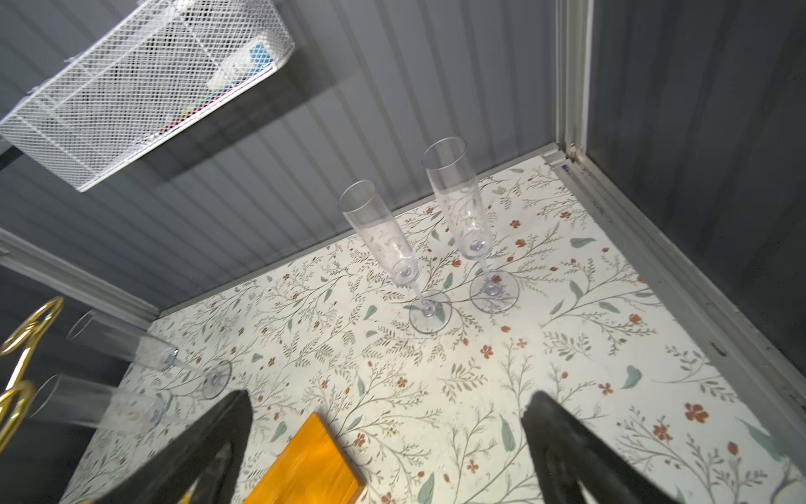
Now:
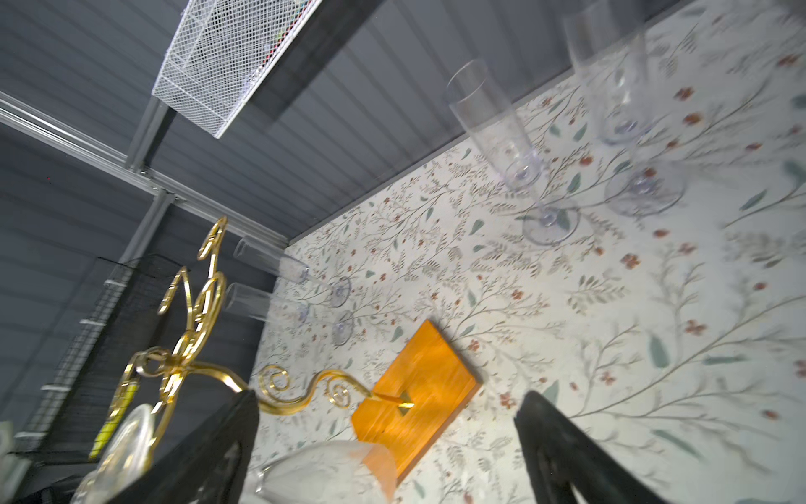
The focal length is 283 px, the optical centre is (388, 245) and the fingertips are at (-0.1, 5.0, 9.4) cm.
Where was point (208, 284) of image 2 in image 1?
[3, 397]
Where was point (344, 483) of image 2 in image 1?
out of view
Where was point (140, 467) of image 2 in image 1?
out of view
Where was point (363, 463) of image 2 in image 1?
out of view
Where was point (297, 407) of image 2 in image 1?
out of view
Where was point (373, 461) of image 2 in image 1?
out of view
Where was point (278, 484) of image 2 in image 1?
out of view
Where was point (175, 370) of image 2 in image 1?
out of view
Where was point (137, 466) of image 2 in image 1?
out of view
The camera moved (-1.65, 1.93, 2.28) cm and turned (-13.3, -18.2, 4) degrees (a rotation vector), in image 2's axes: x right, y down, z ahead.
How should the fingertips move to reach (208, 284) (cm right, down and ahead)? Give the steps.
Same point in image 1: (3, 397)
Lens distortion: small, but non-square pixels can throw off triangulation
Depth by eye ≈ 23.8 cm
Right of the camera ≈ -15.1 cm
Down from the camera ≈ 3.0 cm
From the fingertips = (right, down, depth) − fingertips = (-15.1, 3.0, 23.8) − (-0.1, 5.0, 9.4) = (-15.0, -2.0, 14.4) cm
If I closed now, would that point be between the fingertips? no
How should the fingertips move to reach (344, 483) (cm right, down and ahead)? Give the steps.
Same point in image 1: out of view, so can't triangulate
Depth by eye ≈ 23.5 cm
Right of the camera ≈ -3.6 cm
Down from the camera ≈ 18.5 cm
From the fingertips = (right, down, depth) − fingertips = (-3.6, 18.5, 23.5) − (-0.1, 5.0, 9.4) = (-3.5, 13.5, 14.1) cm
If I closed now, would that point be between the fingertips? no
